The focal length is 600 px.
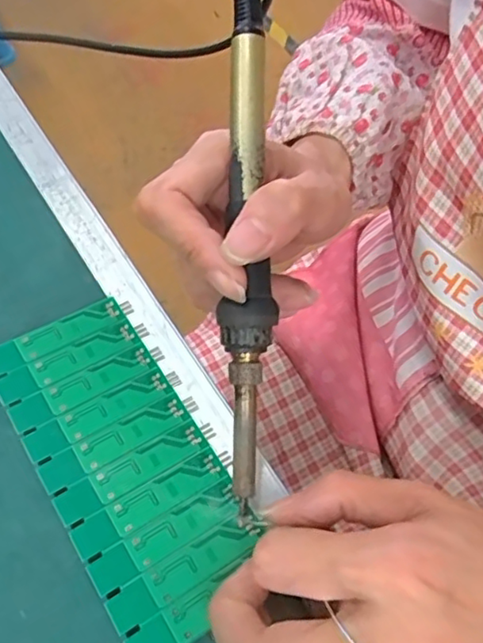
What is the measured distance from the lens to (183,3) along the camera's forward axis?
1732 mm

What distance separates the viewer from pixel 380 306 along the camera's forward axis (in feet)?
1.378

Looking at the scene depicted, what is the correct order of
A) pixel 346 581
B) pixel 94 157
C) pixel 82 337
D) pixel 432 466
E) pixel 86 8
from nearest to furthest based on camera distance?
1. pixel 346 581
2. pixel 82 337
3. pixel 432 466
4. pixel 94 157
5. pixel 86 8

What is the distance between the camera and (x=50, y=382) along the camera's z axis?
24.6 centimetres

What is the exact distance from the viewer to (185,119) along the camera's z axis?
1.450 m

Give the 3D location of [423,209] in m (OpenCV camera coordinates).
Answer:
(0.089, -0.055, 0.297)

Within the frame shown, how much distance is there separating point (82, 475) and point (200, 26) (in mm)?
1717

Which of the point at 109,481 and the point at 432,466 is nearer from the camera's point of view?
the point at 109,481

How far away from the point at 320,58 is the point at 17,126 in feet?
0.568

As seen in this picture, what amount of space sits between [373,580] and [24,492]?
0.445 feet

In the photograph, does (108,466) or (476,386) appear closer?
(108,466)

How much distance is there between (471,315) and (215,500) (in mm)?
157

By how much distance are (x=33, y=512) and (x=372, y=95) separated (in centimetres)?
24.8

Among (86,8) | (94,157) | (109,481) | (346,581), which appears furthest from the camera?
(86,8)

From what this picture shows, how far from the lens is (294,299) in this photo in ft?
0.786

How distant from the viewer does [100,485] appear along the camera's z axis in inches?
8.97

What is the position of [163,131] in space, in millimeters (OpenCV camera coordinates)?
(-188, -461, 1446)

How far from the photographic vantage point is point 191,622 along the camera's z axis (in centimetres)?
20.7

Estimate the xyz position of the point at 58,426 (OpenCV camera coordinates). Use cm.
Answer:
(-7.3, 4.2, 23.7)

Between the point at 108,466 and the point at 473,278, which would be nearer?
the point at 108,466

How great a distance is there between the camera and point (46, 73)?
1.550m

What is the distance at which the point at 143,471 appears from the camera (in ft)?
0.764
